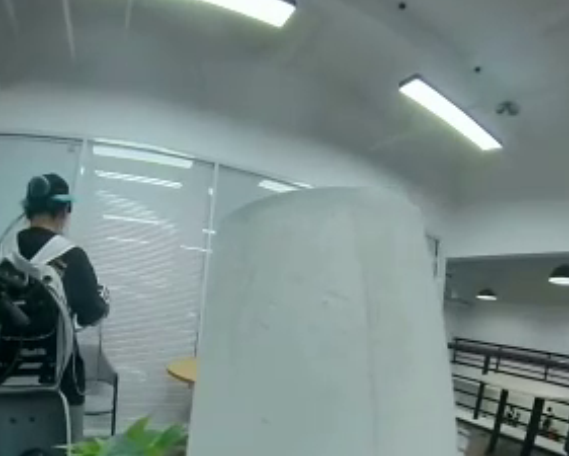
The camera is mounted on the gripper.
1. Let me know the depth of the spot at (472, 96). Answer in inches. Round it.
About 119 in from the camera.
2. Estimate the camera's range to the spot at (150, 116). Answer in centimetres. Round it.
The depth is 241 cm.
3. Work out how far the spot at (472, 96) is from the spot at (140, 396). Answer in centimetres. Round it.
Close to 410 cm.
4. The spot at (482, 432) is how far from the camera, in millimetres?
Close to 2603 mm.
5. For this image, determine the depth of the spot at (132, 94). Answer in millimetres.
I'd say 2377 mm.
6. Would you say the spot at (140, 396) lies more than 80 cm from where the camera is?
Yes.
